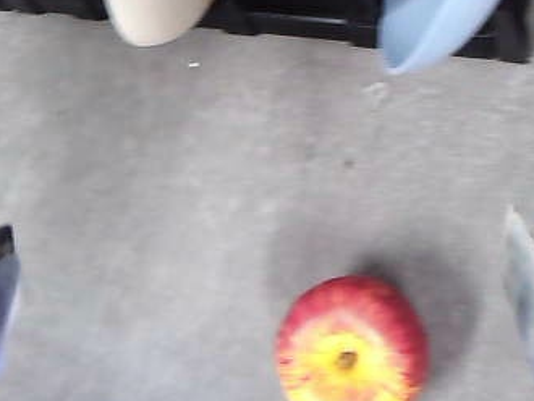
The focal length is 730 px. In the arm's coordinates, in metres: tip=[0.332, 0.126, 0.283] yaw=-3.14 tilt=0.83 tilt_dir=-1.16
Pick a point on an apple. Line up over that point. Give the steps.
Apple: at (351, 354)
Spot straight below the gripper: (475, 341)
Gap right in the picture ≈ -0.046 m
Gap up in the picture ≈ -0.009 m
Picture right, in the arm's axes = (cos(yaw), sin(yaw)) = (cos(-3.14), sin(-3.14)) = (-1.000, -0.002)
Picture up, in the arm's axes = (-sin(yaw), cos(yaw)) = (0.002, -1.000)
Move = gap right * picture right + gap up * picture up = -0.046 * (-1.000, -0.002) + (-0.009) * (0.002, -1.000) = (0.046, 0.009) m
Goal = tip + move = (0.332, 0.126) + (0.046, 0.009) = (0.378, 0.135) m
Length of the move = sqrt(0.046^2 + 0.009^2) = 0.047 m
Already lined up (within 0.02 m)? 0.047 >= 0.02, so no
